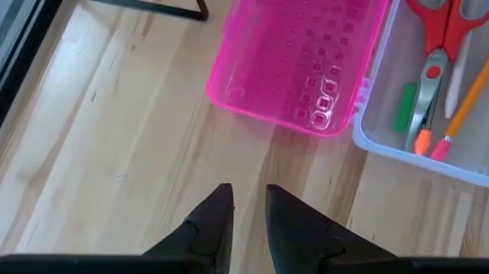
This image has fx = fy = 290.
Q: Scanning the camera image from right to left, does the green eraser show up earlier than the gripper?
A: yes
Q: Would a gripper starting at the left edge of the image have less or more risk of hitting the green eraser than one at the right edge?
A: less
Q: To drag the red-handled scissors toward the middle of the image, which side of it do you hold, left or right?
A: left
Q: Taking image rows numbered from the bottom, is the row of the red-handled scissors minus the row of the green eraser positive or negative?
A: positive
